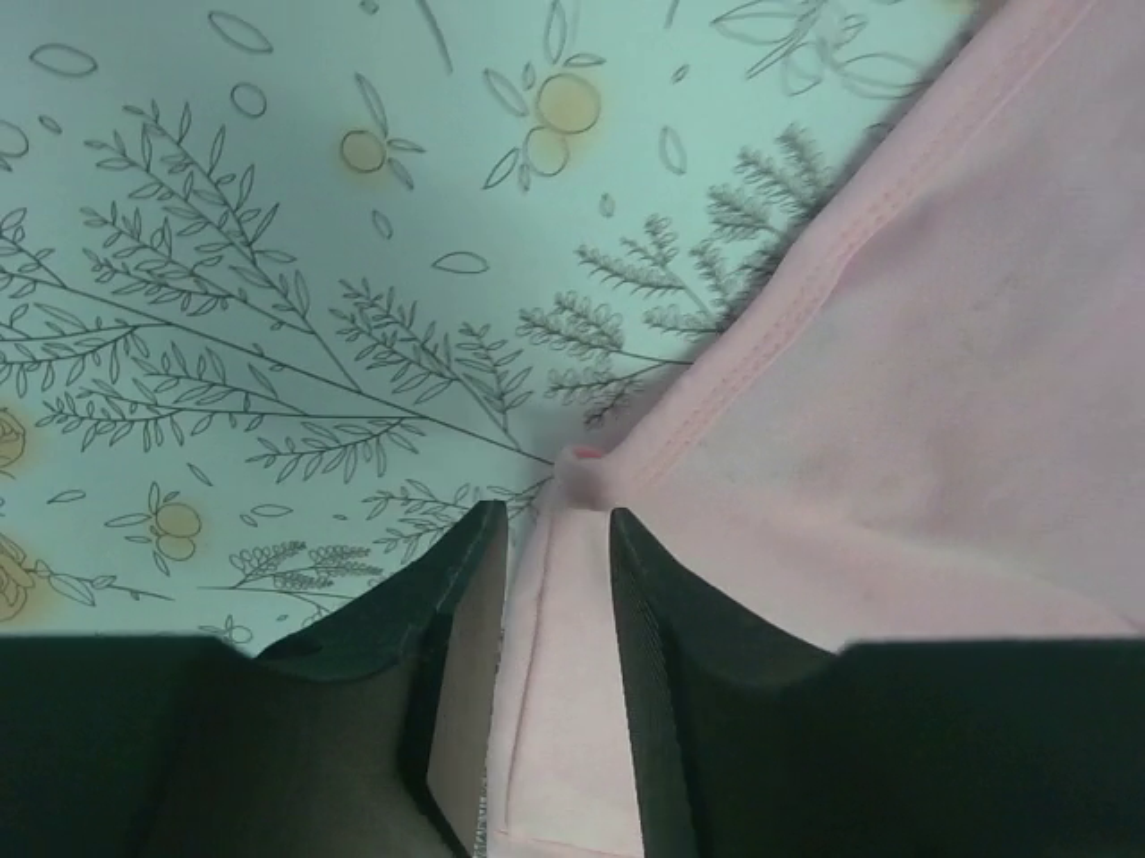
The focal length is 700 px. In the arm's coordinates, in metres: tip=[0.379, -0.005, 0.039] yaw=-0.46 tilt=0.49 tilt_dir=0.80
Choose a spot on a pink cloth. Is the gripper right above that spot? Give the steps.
Pink cloth: pixel (900, 454)
Where the gripper would land: (535, 464)
Gap right in the image ≈ 0.096 m
Gap up in the image ≈ -0.002 m
Image right, in the arm's axes = (cos(yaw), sin(yaw)) = (cos(-0.46), sin(-0.46)) = (0.896, -0.444)
Image up, in the arm's axes = (-sin(yaw), cos(yaw)) = (0.444, 0.896)
Move = gap right * image right + gap up * image up = 0.096 * (0.896, -0.444) + (-0.002) * (0.444, 0.896) = (0.085, -0.044) m
New position = tip + move = (0.379, -0.005) + (0.085, -0.044) = (0.464, -0.049) m
Distance to move = sqrt(0.085^2 + (-0.044)^2) = 0.096 m
Lined up (within 0.02 m)? 0.096 >= 0.02, so no
